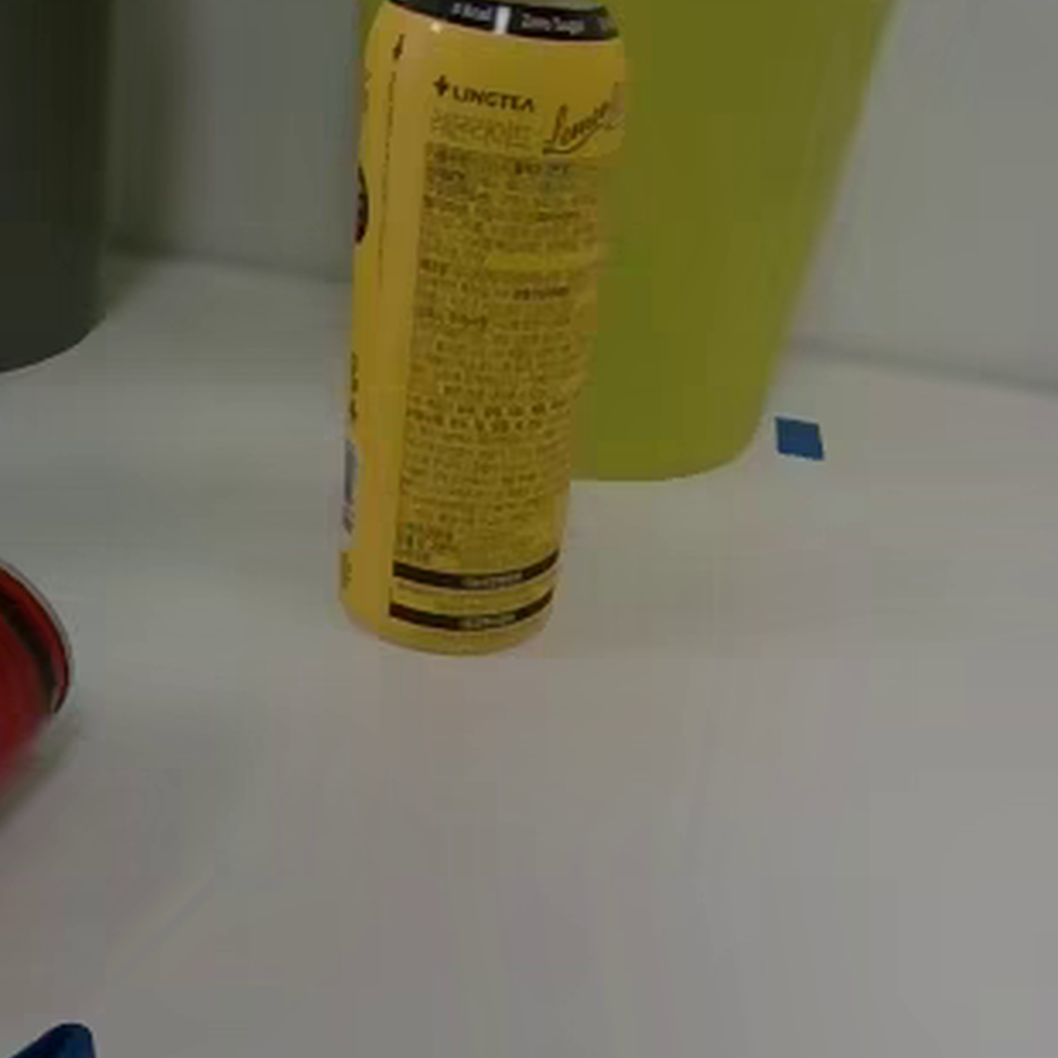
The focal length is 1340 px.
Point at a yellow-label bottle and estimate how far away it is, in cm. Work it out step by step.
Location: (493, 117)
Edge pixels: (359, 216), (601, 232)
Size in the image = √((601 - 359)² + (232 - 216)²) = 243 px
Actual size ≈ 5.8 cm
Depth = focal length × actual size / size in the image = 1340 × 5.8 / 243 = 32.0 cm
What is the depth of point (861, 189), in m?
0.60
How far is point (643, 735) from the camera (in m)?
0.36
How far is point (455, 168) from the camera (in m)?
0.30
